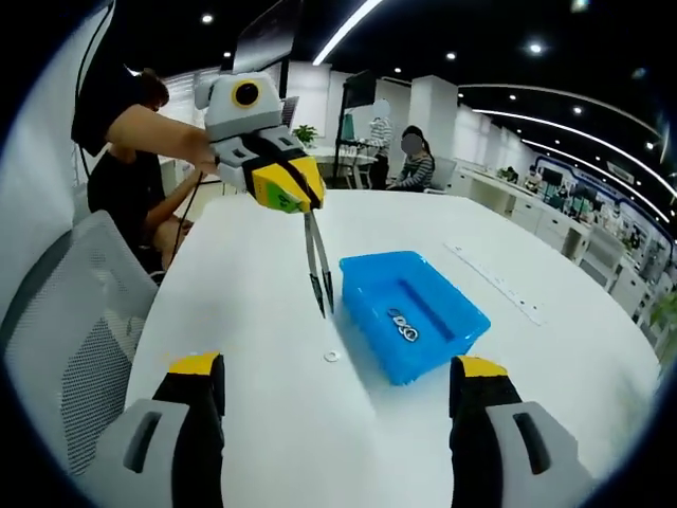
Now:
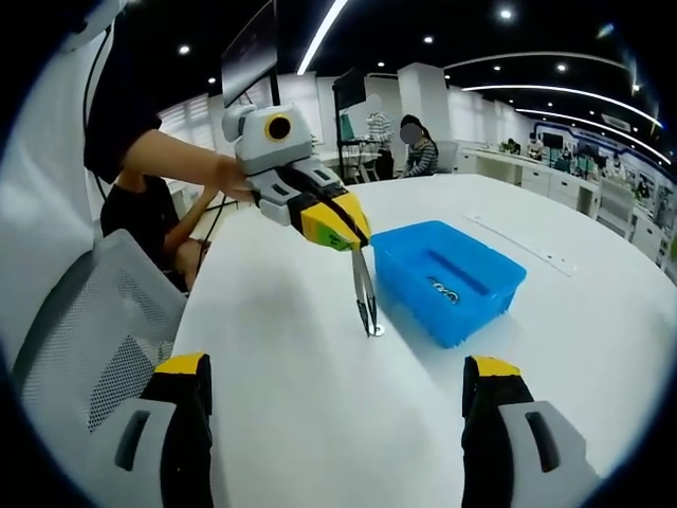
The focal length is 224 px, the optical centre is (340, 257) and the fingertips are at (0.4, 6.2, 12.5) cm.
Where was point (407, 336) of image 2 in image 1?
[360, 366]
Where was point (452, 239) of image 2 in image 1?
[424, 273]
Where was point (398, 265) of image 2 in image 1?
[363, 294]
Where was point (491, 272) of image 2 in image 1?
[455, 315]
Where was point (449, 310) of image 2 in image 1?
[404, 348]
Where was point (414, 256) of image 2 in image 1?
[382, 285]
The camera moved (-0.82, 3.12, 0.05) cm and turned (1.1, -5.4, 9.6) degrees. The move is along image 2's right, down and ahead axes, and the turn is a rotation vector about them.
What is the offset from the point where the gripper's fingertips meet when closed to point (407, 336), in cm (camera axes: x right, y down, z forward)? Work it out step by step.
Same point in image 1: (360, 366)
Lens distortion: too large to triangulate
Depth: about 20.3 cm
Right of the camera: about 6.6 cm
Down from the camera: about 7.7 cm
Offset = (right, down, depth) - fingertips = (6.6, 7.7, 20.3) - (0.4, 6.2, 12.5) = (6.2, 1.5, 7.8) cm
Between the fingers? no
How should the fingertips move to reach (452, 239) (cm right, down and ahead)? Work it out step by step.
Same point in image 1: (424, 273)
Lens distortion: too large to triangulate
Depth: about 28.7 cm
Right of the camera: about 15.7 cm
Down from the camera: about -2.5 cm
Offset = (right, down, depth) - fingertips = (15.7, -2.5, 28.7) - (0.4, 6.2, 12.5) = (15.3, -8.7, 16.2) cm
Between the fingers? no
